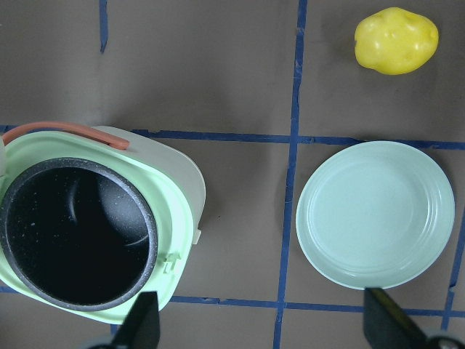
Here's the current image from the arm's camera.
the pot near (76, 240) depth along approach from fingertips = 20.9 centimetres
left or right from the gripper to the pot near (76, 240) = left
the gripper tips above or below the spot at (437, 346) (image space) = above
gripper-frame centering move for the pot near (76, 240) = left by 18.6 centimetres, down by 3.8 centimetres
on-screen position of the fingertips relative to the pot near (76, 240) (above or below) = below
